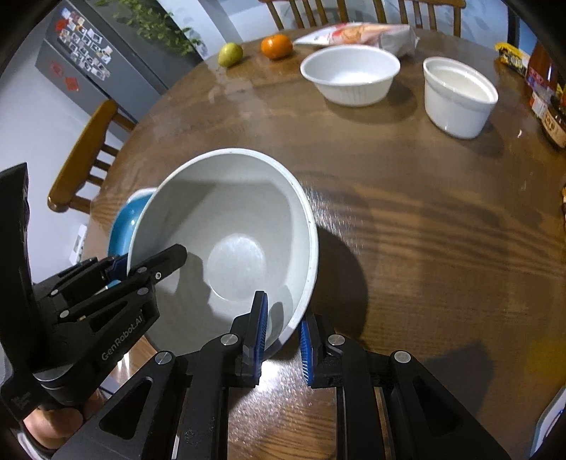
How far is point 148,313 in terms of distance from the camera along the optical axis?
0.094m

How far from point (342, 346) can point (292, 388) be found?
100mm

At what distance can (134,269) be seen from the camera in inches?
4.73

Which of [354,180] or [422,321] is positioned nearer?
[422,321]

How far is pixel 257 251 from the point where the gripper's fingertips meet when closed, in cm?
4.9

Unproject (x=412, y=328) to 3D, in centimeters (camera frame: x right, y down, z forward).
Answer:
(9.4, 6.2, 12.7)

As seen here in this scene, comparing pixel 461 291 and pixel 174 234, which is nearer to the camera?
pixel 461 291

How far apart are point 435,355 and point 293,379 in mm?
109

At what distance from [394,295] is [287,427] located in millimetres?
136

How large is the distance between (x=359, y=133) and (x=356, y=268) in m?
0.138

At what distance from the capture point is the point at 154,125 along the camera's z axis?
39.6 cm

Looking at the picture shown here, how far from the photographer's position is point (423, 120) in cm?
17.3

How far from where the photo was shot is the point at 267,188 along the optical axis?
13.9 cm

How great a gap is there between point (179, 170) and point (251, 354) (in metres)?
0.134

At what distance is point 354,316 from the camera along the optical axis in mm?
146

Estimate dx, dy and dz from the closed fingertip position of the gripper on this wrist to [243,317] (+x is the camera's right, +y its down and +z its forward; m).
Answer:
(-0.019, -0.001, -0.032)

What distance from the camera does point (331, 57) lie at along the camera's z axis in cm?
20.3

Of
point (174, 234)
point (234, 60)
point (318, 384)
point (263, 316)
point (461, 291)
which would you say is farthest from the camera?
point (234, 60)

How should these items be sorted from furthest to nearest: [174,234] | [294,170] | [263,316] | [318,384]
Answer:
[294,170] → [174,234] → [263,316] → [318,384]

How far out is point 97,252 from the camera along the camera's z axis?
0.311m

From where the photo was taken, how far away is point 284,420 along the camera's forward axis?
0.434 feet

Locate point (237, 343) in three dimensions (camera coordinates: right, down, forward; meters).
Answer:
(-0.016, 0.038, 0.076)

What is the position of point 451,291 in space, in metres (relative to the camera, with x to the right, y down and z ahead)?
(0.127, 0.037, 0.124)

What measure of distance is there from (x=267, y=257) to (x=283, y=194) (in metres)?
0.049

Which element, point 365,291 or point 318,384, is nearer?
point 318,384

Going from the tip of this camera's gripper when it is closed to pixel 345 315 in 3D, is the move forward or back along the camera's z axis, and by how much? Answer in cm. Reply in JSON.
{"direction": "forward", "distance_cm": 1.9}

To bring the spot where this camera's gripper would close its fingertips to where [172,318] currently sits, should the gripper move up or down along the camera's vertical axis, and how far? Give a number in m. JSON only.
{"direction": "down", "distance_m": 0.022}
